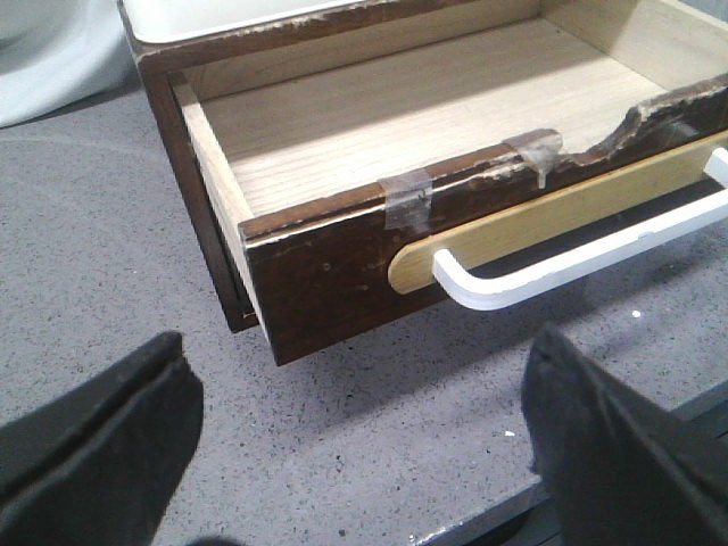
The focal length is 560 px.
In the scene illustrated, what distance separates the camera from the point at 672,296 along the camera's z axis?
406 millimetres

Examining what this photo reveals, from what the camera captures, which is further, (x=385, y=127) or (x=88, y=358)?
(x=88, y=358)

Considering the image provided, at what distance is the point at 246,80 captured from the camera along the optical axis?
1.300 feet

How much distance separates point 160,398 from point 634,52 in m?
0.405

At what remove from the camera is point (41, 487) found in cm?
6.5

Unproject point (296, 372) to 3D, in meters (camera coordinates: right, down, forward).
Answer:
(-0.046, 0.085, 0.378)

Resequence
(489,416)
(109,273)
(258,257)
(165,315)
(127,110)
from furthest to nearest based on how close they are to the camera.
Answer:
(127,110)
(109,273)
(165,315)
(489,416)
(258,257)

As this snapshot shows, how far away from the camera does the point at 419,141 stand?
35.1 cm

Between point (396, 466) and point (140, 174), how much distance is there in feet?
1.288

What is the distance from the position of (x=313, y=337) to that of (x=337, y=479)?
126 millimetres

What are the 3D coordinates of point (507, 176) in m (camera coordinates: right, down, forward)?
(0.057, -0.028, 0.222)

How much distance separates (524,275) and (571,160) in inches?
2.09

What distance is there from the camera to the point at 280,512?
31.4 cm

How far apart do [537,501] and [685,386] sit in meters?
0.122

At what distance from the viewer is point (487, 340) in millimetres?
388

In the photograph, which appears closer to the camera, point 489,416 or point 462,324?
point 489,416

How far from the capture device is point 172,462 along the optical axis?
0.095 m

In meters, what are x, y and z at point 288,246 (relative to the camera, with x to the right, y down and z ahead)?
(-0.028, -0.001, 0.202)

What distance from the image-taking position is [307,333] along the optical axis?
0.240 metres

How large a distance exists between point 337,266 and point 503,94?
22.5 centimetres

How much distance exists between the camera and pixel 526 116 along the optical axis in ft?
1.196

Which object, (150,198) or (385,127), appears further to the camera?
(150,198)

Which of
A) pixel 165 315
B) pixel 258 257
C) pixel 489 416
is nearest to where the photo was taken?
pixel 258 257
